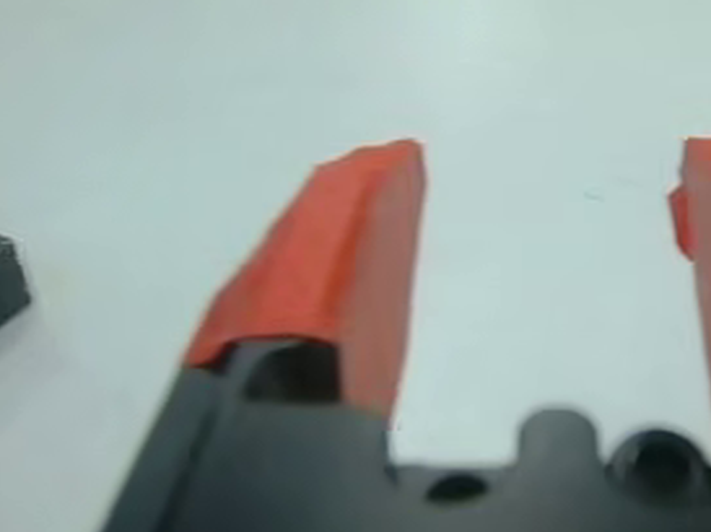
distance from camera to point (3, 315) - 22.6 cm.
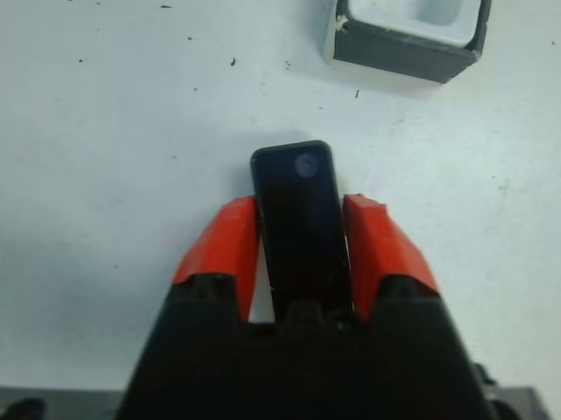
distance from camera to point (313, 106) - 11.5 cm.
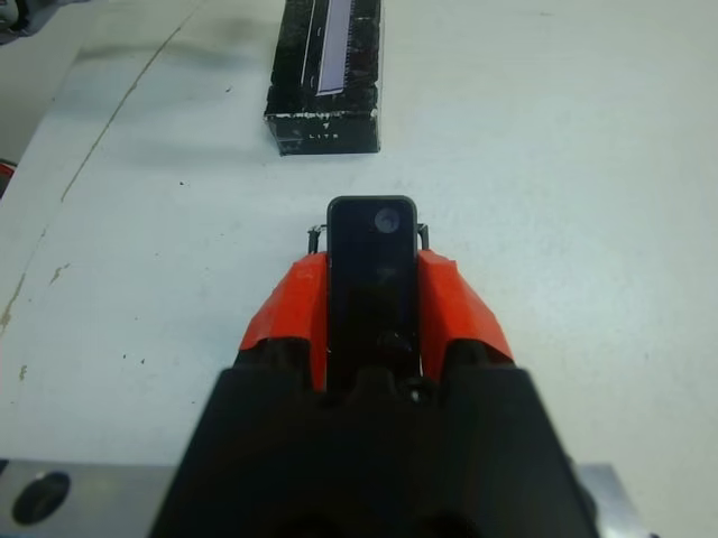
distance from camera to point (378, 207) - 11.1 cm.
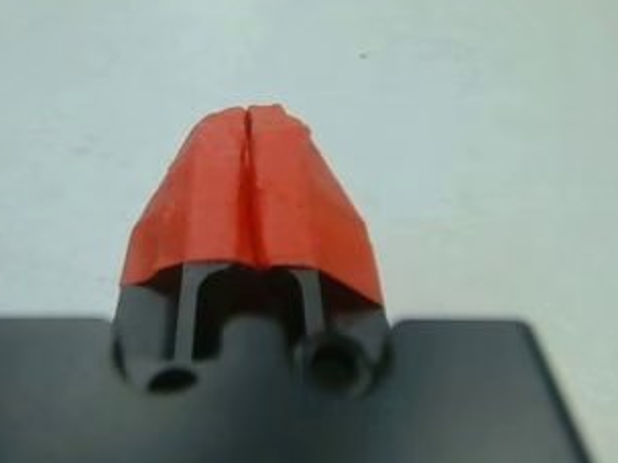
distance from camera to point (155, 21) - 26.5 cm.
